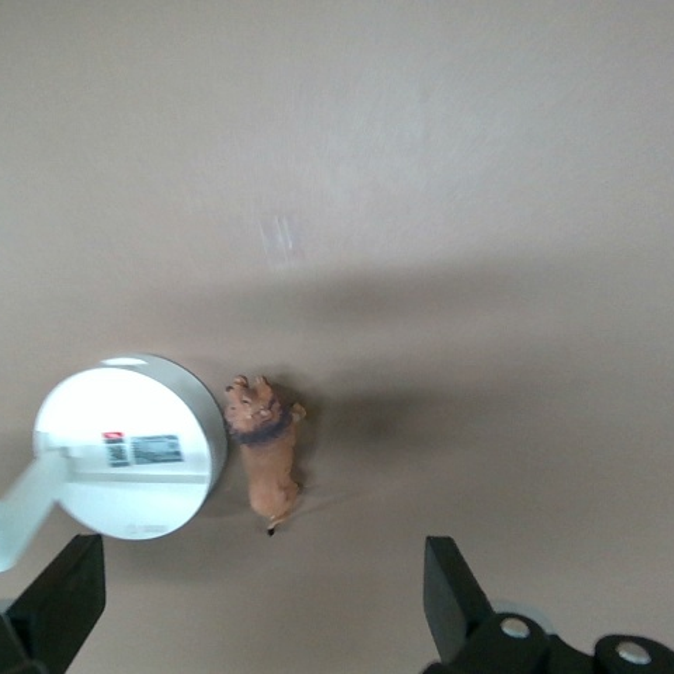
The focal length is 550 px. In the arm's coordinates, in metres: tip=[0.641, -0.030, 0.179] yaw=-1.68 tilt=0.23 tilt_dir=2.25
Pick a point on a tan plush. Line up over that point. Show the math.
Tan plush: at (260, 421)
Where the gripper would land: (332, 368)
Gap right in the picture ~ -0.030 m
Gap up in the picture ~ -0.007 m
Picture right, in the arm's axes = (cos(yaw), sin(yaw)) = (cos(-1.68), sin(-1.68)) = (-0.109, -0.994)
Picture up, in the arm's axes = (-sin(yaw), cos(yaw)) = (0.994, -0.109)
Move = gap right * picture right + gap up * picture up = -0.030 * (-0.109, -0.994) + (-0.007) * (0.994, -0.109) = (-0.004, 0.031) m
Target = tip + move = (0.641, -0.030) + (-0.004, 0.031) = (0.637, 0.001) m
Length of the move = sqrt((-0.004)**2 + 0.031**2) = 0.031 m
Lined up before moving (within 0.02 m)? 0.031 >= 0.02, so no
